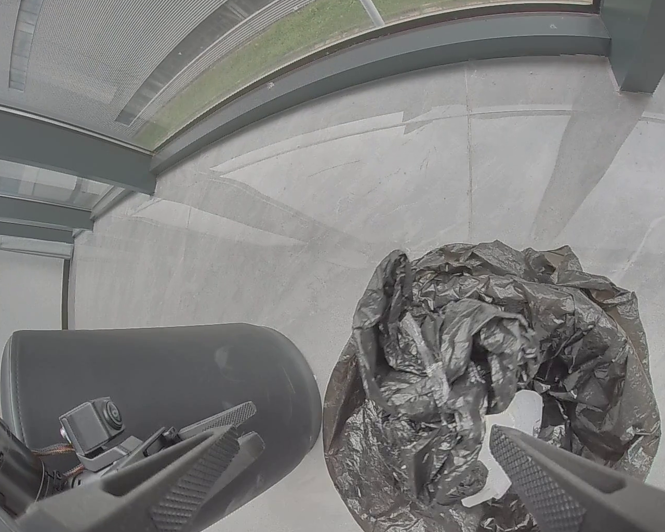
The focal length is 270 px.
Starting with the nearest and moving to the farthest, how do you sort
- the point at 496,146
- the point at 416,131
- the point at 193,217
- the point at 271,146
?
1. the point at 496,146
2. the point at 416,131
3. the point at 271,146
4. the point at 193,217

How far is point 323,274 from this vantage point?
18.99 inches

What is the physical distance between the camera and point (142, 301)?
0.909m

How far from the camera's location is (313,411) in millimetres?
414

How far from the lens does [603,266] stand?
250 mm

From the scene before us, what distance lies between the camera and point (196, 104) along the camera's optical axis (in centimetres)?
65.8

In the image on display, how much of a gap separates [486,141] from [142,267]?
1140 mm

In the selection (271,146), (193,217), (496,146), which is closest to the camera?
(496,146)

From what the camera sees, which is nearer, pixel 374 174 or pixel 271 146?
pixel 374 174

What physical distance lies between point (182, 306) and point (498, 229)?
2.613 ft

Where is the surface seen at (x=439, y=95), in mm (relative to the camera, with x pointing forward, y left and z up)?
(399, -174, 295)

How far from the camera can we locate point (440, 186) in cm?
38.7

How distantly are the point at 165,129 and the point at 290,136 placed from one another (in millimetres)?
504

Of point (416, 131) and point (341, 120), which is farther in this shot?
point (341, 120)

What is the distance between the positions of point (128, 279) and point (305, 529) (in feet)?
3.777

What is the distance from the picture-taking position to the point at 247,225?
60.7 cm

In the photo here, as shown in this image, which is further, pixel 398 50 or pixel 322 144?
pixel 322 144

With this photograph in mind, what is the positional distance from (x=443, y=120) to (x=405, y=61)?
0.136 metres

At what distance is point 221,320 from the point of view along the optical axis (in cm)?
62.0

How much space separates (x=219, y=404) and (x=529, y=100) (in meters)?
0.603

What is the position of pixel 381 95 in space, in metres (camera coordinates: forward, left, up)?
(0.460, -0.085, 0.321)

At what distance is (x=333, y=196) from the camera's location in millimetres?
490

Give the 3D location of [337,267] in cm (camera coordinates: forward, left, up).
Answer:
(46.9, -0.8, -0.3)
